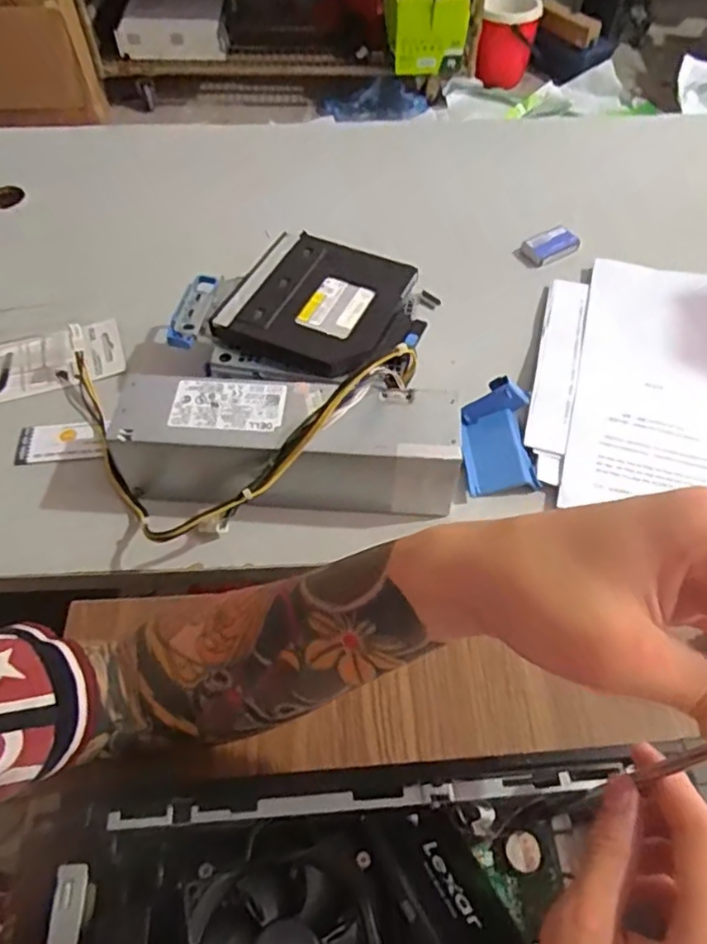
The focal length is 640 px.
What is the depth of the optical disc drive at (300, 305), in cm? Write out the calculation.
Endpoints: (238, 284), (404, 335)
Real size: about 14.6 cm
Apparent size = sqrt((404 - 238)^2 + (335 - 284)^2) = 174 px
Depth = focal length * real size / apparent size = 640 * 14.6 / 174 = 53.7 cm
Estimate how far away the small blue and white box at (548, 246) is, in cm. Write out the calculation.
Endpoints: (521, 258), (575, 234)
Real size: about 6.0 cm
Apparent size = sqrt((575 - 521)^2 + (258 - 234)^2) = 59 px
Depth = focal length * real size / apparent size = 640 * 6.0 / 59 = 65.1 cm
